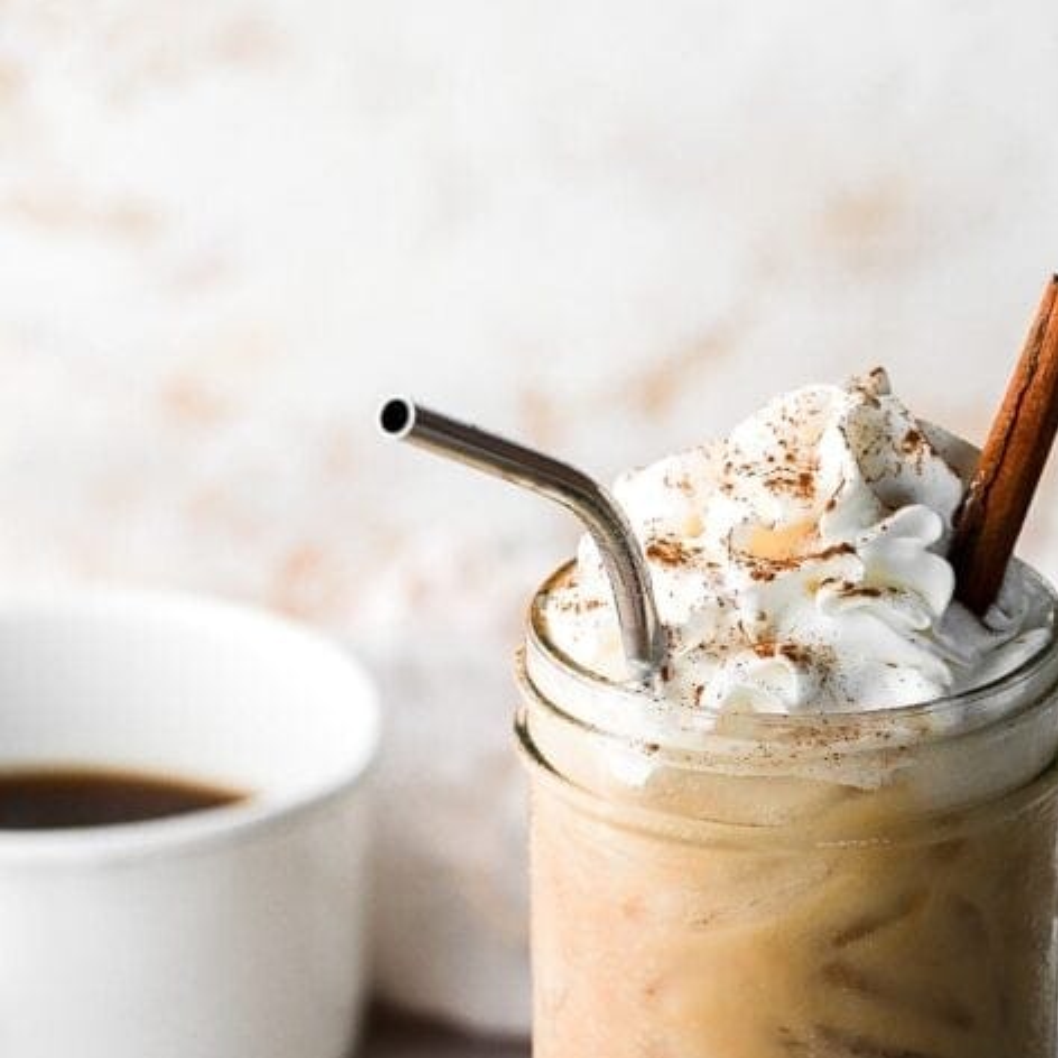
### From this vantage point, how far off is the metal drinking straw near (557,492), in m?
about 0.779 m

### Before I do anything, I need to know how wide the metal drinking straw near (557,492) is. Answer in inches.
about 0.2 in

